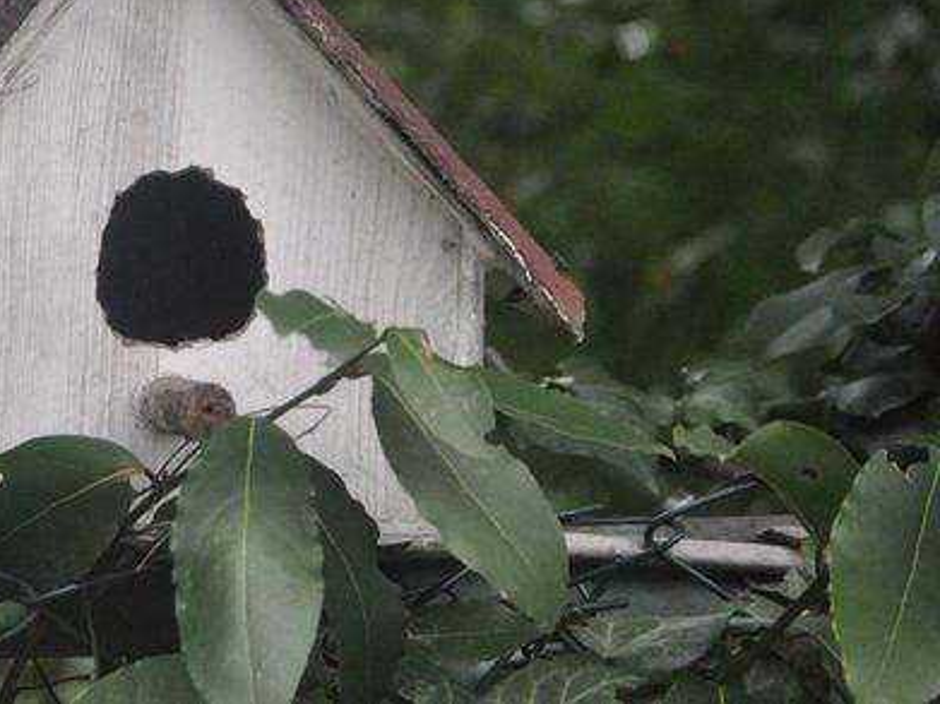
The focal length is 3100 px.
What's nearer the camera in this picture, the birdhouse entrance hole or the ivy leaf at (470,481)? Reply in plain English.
The ivy leaf, I think.

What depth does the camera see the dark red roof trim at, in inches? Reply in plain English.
It's roughly 30.0 inches from the lens.

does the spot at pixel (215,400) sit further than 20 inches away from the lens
Yes

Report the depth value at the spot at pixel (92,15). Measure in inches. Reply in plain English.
The spot at pixel (92,15) sits about 30.9 inches away.

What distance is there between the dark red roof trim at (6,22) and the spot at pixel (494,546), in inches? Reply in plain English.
It comes to 7.1 inches.

